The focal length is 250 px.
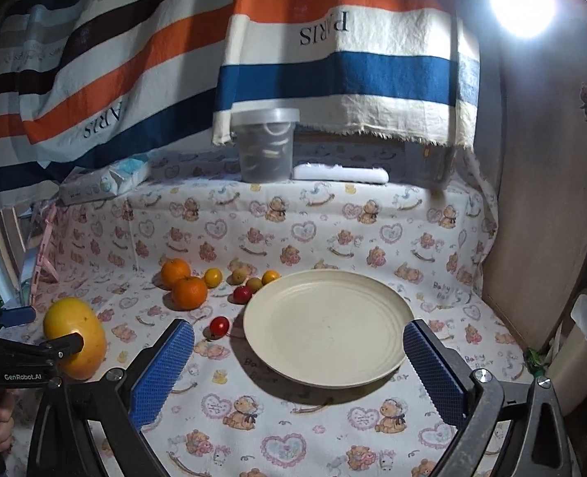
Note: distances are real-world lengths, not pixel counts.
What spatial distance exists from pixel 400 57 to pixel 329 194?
0.219m

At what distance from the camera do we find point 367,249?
37.4 centimetres

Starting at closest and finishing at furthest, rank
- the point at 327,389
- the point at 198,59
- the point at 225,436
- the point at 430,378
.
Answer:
1. the point at 430,378
2. the point at 225,436
3. the point at 327,389
4. the point at 198,59

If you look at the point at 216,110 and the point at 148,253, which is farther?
the point at 148,253

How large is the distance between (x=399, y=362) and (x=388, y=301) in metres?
0.114

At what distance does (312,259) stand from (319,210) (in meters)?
0.078

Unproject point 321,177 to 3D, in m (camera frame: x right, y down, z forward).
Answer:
(0.040, -0.089, 0.359)

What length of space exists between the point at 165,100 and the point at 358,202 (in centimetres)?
34.4

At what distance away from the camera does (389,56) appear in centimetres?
24.7

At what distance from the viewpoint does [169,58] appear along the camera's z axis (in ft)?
0.934

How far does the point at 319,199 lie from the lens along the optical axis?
349 mm

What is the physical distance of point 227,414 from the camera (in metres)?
0.180

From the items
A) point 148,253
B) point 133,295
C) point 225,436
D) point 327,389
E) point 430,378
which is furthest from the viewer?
point 148,253

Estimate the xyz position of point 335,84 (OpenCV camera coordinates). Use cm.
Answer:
(5.5, -20.9, 29.5)

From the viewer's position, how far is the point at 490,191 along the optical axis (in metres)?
0.311

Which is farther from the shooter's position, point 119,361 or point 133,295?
point 133,295

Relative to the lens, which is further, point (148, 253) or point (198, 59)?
point (148, 253)

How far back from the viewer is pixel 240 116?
31.0 centimetres

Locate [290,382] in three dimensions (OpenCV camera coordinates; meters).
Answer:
(-0.004, 0.140, 0.219)

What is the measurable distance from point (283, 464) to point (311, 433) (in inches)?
1.49

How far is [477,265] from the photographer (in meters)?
0.342

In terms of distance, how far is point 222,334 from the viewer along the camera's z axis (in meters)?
0.271

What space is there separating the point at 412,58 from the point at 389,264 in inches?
11.96
